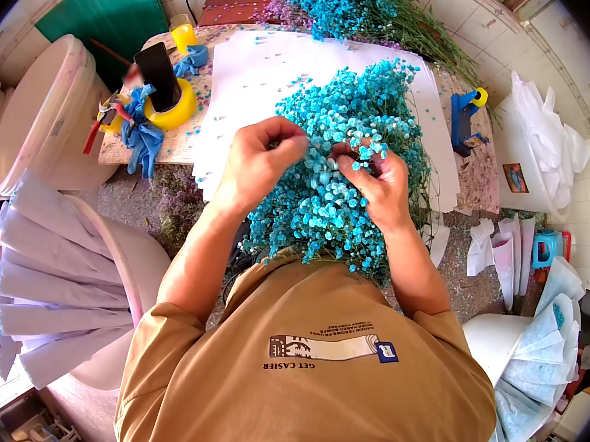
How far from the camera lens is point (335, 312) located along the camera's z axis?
278 millimetres

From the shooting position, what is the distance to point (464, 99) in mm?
498

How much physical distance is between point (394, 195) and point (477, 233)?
1.394 metres

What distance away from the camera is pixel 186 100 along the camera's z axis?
1.422ft

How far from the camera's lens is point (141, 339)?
236mm

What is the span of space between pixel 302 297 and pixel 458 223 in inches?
55.61

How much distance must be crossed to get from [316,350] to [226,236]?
0.533 ft

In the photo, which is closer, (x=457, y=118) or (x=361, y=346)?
(x=361, y=346)

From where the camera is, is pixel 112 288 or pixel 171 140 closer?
pixel 171 140

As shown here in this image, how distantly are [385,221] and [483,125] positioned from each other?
0.767 meters

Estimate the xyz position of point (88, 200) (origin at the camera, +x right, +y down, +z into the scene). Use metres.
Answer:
(-1.332, -0.155, 1.057)

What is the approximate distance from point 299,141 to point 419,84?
0.560 meters

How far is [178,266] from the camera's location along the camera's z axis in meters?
0.275

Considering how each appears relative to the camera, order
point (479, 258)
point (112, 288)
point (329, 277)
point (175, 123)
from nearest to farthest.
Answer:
point (329, 277) → point (175, 123) → point (112, 288) → point (479, 258)

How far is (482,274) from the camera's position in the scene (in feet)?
4.230

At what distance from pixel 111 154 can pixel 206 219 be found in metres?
0.473

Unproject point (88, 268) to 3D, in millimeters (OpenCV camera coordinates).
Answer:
(-718, 156, 556)

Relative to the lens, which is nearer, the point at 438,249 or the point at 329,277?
the point at 329,277

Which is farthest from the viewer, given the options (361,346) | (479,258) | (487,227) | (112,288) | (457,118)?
(479,258)

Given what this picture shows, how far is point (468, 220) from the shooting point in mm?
1250

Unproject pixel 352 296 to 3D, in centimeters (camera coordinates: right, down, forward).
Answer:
(8.3, 10.7, 31.3)

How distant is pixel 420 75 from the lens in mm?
530

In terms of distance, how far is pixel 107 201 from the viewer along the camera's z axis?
104.7cm
